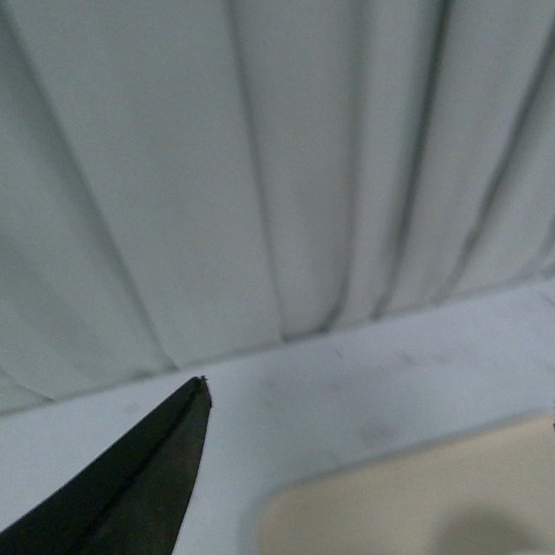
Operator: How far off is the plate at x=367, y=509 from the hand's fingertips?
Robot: 275 millimetres
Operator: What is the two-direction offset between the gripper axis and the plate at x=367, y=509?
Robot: right 17 millimetres; down 241 millimetres
